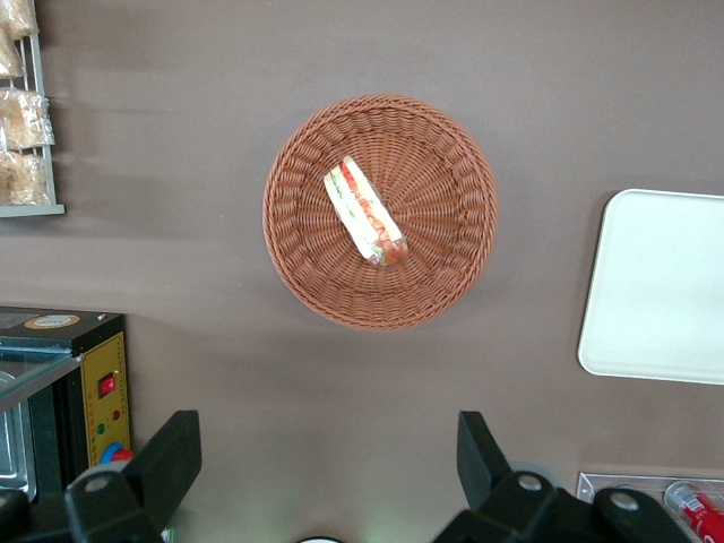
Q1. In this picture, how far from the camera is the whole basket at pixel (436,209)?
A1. 23.2 inches

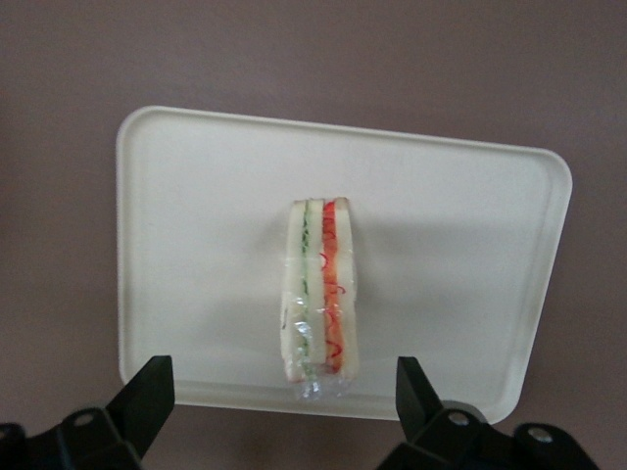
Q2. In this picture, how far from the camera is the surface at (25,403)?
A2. 14.4 inches

